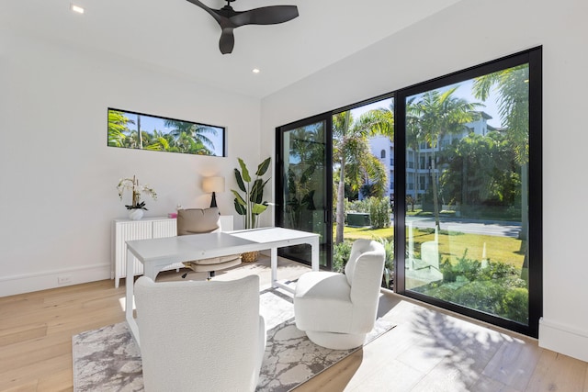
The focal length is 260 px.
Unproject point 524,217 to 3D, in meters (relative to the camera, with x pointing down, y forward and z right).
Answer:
(0.18, 2.22, 1.93)

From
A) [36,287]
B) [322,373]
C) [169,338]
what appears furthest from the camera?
[36,287]

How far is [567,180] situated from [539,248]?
56 centimetres

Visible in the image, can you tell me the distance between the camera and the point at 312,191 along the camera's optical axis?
4254 millimetres

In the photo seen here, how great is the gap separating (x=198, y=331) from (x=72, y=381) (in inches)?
53.3

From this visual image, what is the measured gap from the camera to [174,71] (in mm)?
3996

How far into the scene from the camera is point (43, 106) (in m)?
3.21

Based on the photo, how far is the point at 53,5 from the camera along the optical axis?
258 cm

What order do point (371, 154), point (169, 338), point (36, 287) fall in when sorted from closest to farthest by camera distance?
point (169, 338) → point (36, 287) → point (371, 154)

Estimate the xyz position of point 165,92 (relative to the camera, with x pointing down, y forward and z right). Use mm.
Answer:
(-1605, 4090, -1982)

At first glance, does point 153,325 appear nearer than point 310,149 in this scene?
Yes

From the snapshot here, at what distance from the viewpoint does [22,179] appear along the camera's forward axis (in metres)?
3.09

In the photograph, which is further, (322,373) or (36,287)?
(36,287)

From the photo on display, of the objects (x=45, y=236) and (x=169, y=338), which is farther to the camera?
(x=45, y=236)

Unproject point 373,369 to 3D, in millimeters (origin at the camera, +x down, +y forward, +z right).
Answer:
(1168, 1779, 535)

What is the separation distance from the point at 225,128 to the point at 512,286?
4.50 metres

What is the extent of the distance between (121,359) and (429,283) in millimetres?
2846

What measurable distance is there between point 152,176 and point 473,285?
4.25 metres

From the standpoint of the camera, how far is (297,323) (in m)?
2.13

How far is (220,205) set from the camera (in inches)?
184

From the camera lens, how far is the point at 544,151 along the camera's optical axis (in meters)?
2.08

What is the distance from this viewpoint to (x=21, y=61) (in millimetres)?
3092

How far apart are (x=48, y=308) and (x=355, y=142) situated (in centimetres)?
470
